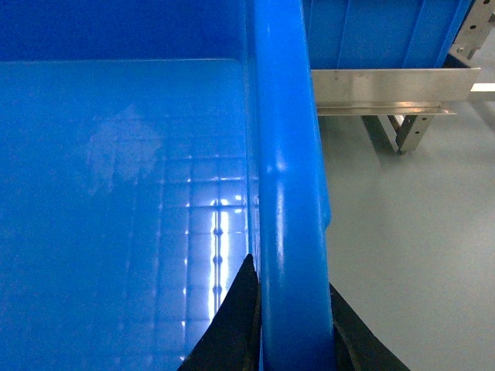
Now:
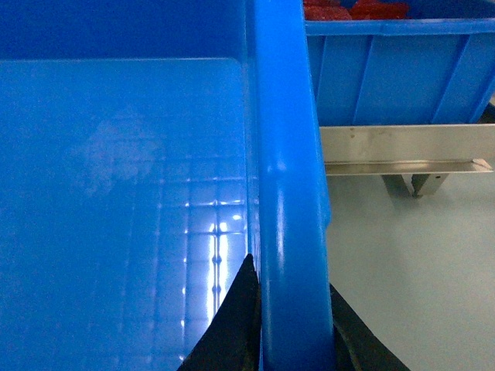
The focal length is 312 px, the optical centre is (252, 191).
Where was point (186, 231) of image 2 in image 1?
moved
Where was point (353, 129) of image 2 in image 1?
[336, 72]
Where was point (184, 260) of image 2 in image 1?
moved
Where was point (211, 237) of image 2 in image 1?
moved
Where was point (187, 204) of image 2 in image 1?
moved
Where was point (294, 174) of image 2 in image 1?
moved
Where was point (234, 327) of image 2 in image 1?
on the gripper
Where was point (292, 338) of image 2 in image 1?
on the gripper
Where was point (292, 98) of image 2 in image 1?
moved
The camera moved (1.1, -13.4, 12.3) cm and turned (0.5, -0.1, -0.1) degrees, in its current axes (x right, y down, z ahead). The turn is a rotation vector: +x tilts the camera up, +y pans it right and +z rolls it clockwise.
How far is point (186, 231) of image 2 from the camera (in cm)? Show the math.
Same point in image 1: it moved, so can't triangulate
Depth: about 23.2 cm
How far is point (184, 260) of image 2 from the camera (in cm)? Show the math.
Same point in image 1: it moved, so can't triangulate
Depth: about 22.4 cm
